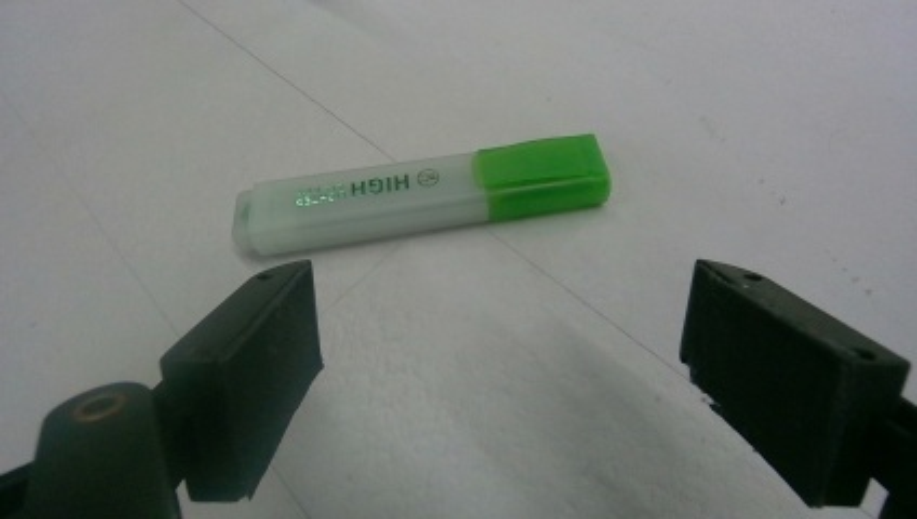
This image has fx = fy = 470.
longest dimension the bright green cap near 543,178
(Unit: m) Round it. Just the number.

0.04

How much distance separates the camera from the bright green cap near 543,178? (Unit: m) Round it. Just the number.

0.15

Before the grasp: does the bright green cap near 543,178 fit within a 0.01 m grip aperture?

No

